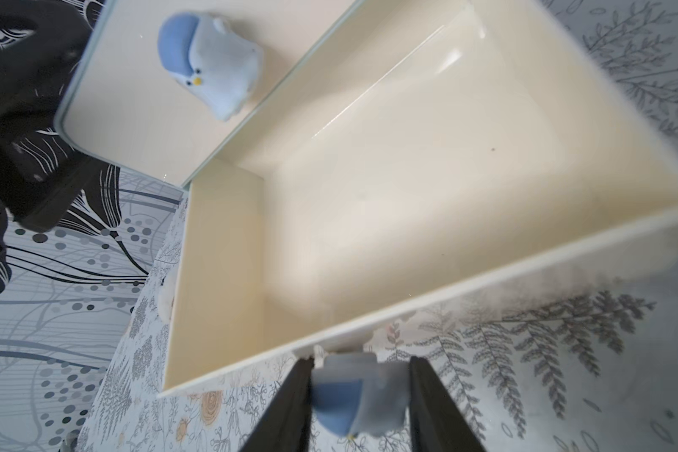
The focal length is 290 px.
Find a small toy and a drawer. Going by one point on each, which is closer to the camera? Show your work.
Small toy: pixel (214, 62), depth ≈ 9.2 cm
Drawer: pixel (445, 167), depth ≈ 12.7 cm
Comparison: 9.2 < 12.7
Answer: small toy
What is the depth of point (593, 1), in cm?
16.0
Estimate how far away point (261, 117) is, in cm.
15.8
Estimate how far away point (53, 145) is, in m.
0.47
